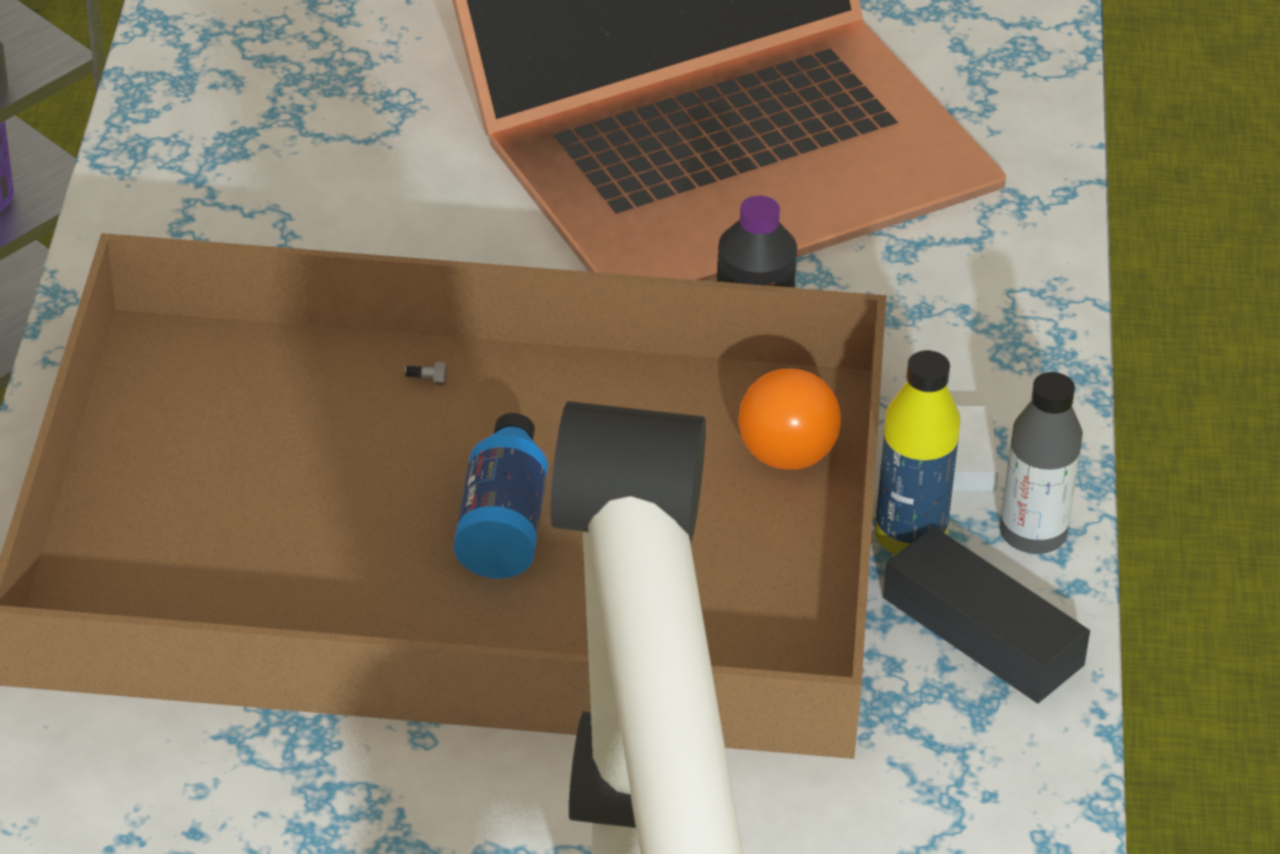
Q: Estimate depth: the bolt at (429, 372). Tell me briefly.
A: Depth: 2.70 metres.
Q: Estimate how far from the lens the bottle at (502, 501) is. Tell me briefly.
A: Its depth is about 2.54 metres.
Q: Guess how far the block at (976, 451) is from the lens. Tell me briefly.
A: Maybe 2.65 metres.
